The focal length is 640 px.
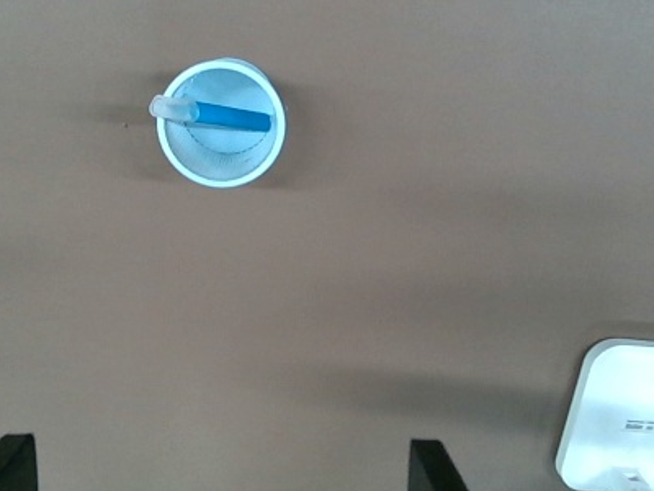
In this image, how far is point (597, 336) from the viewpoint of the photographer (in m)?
0.635

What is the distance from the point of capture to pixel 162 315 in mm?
586

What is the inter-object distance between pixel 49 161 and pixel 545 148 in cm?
43.3

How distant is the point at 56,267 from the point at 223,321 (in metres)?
0.162

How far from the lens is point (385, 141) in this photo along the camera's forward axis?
0.552m

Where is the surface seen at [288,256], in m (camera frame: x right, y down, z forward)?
(-0.036, 0.009, 0.579)

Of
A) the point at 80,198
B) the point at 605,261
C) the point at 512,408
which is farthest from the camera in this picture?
the point at 512,408

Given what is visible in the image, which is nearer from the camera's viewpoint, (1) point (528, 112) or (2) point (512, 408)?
(1) point (528, 112)

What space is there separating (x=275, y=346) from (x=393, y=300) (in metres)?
0.120

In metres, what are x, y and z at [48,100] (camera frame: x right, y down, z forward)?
(-0.236, -0.122, 0.512)

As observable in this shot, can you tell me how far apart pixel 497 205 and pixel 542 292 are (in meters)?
0.099

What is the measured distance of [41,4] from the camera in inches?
19.15

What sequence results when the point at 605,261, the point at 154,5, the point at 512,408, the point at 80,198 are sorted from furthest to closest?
the point at 512,408
the point at 605,261
the point at 80,198
the point at 154,5

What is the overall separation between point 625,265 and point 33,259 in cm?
54.7

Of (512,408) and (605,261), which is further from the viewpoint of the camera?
(512,408)

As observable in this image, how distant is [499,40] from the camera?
1.749 ft

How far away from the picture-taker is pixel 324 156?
21.69 inches

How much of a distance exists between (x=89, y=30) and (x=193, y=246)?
20.4cm

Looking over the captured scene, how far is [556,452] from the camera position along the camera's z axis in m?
0.676

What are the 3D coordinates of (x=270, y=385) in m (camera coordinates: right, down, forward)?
(-0.056, 0.136, 0.621)

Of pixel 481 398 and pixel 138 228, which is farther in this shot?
pixel 481 398

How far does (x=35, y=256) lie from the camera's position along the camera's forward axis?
556 mm

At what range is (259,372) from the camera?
615 millimetres
